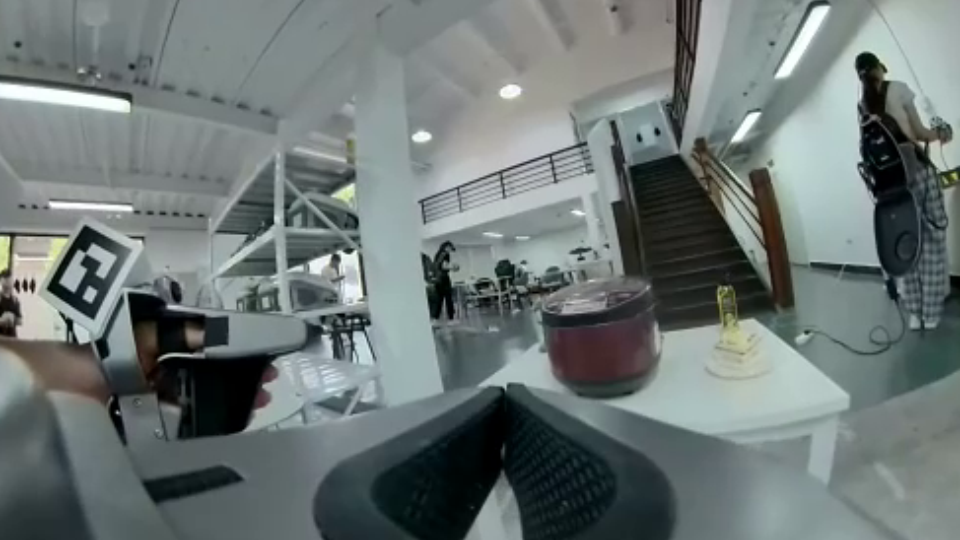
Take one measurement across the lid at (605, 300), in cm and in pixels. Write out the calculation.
Real size ≈ 23.0 cm
Edge pixels: (543, 310), (652, 293)
Size in pixels = √((652 − 543)² + (310 − 293)²) = 110 px
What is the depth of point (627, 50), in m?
6.390
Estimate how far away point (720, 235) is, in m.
3.312
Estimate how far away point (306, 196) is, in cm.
145.6
